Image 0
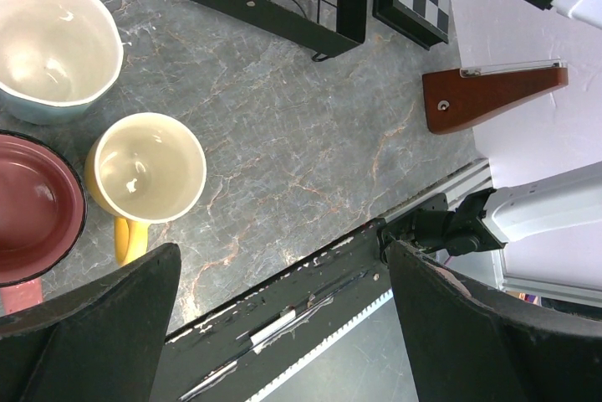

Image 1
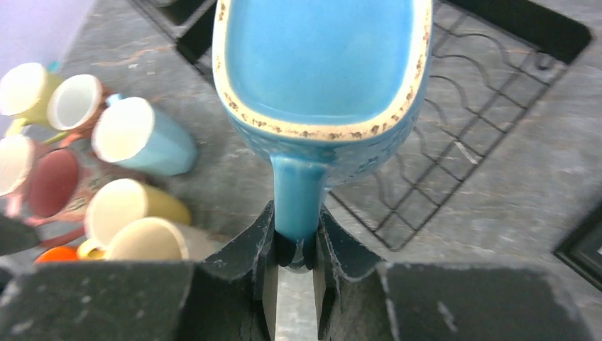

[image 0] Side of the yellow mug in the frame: left.
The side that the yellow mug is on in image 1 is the left.
